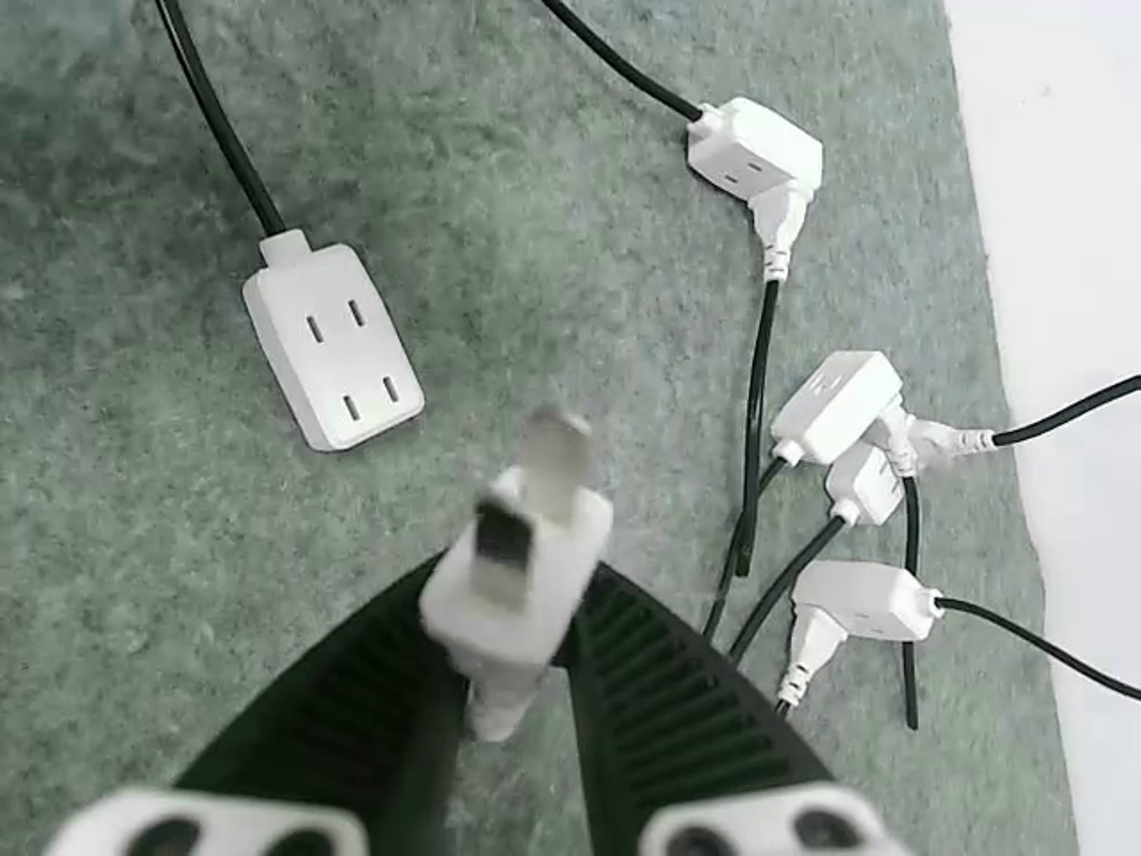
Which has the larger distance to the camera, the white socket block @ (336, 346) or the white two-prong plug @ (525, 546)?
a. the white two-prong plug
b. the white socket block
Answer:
b. the white socket block
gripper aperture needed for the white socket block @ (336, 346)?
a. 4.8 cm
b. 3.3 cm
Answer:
b. 3.3 cm
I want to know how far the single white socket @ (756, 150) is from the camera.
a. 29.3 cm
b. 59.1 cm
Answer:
a. 29.3 cm
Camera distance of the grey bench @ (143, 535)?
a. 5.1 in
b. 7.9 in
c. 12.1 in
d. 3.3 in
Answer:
b. 7.9 in
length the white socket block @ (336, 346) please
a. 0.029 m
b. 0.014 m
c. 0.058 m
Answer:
c. 0.058 m
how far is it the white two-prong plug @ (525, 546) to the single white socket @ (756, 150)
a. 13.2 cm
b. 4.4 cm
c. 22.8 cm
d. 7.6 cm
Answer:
c. 22.8 cm
